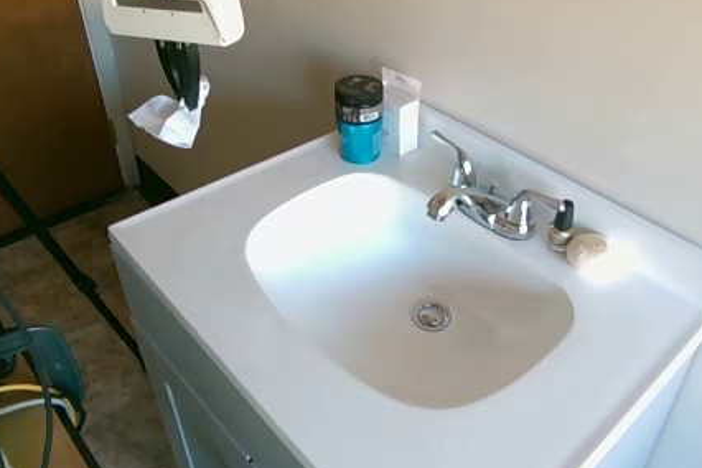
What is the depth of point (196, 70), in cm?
85.1
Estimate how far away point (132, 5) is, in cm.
81.3
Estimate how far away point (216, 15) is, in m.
0.76
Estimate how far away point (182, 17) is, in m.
0.79
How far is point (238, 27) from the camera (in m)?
0.79
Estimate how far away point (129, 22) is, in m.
0.83
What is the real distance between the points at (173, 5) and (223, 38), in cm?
7.7
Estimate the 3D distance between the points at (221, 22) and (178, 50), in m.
0.10
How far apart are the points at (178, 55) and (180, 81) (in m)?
0.04
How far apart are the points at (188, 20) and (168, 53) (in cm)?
7.3
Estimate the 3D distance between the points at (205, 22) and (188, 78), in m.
0.10
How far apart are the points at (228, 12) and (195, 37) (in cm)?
5.6
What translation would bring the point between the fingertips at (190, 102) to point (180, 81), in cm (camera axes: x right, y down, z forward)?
-0.4, -2.5, -2.7
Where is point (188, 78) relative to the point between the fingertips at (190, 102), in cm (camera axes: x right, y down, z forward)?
0.9, -2.8, -3.4
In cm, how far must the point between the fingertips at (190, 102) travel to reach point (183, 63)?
6.5
